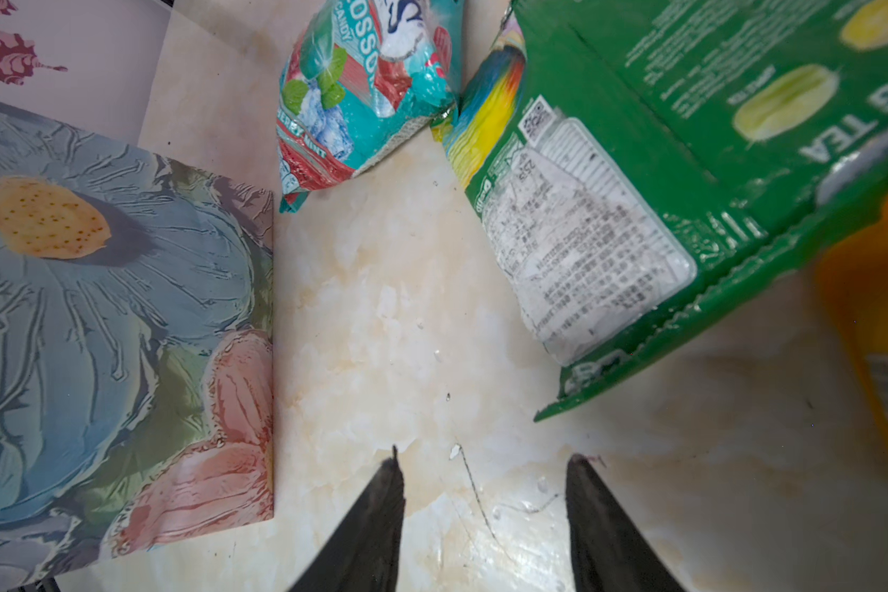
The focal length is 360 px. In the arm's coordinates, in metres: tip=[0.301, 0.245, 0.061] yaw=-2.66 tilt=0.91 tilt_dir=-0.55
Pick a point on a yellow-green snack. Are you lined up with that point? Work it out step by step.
Yellow-green snack: pixel (799, 93)
Where the gripper would land if it went straight down: (548, 447)
Error right in the picture ≈ 0.080 m
Error up in the picture ≈ 0.078 m
Picture right, in the arm's axes = (cos(yaw), sin(yaw)) = (cos(-2.66), sin(-2.66)) = (-0.886, -0.463)
Picture up, in the arm's axes = (-sin(yaw), cos(yaw)) = (0.463, -0.886)
Move = error right · picture right + error up · picture up = 0.080 · (-0.886, -0.463) + 0.078 · (0.463, -0.886) = (-0.035, -0.106) m
New position = tip + move = (0.301, 0.245) + (-0.035, -0.106) = (0.266, 0.139) m
Length of the move = √((-0.035)² + (-0.106)²) = 0.112 m
Lined up (within 0.02 m)? 0.112 ≥ 0.02, so no
